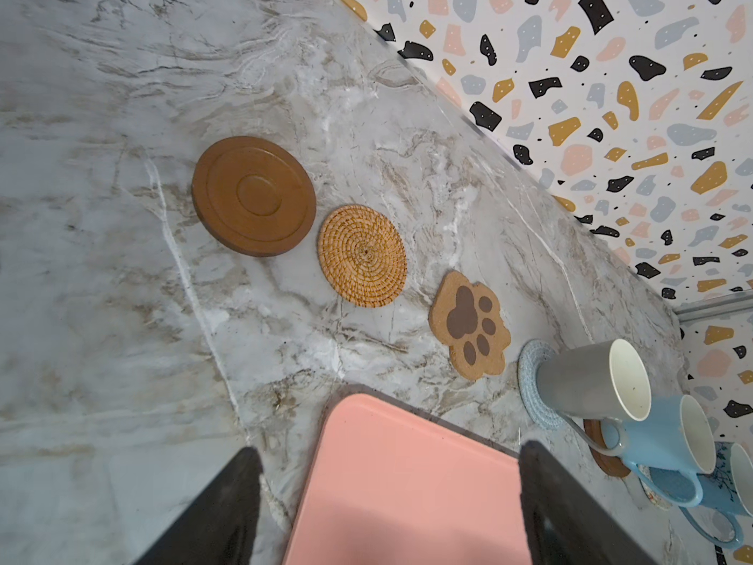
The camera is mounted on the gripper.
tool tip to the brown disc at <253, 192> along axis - 10.4 inches.
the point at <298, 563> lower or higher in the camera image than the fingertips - Lower.
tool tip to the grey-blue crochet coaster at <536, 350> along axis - 12.8 inches.
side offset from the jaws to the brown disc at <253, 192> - Left: 4.7 inches.
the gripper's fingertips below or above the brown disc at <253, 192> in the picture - Below.
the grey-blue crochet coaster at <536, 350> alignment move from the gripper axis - Right: 8.1 inches / down: 9.2 inches.
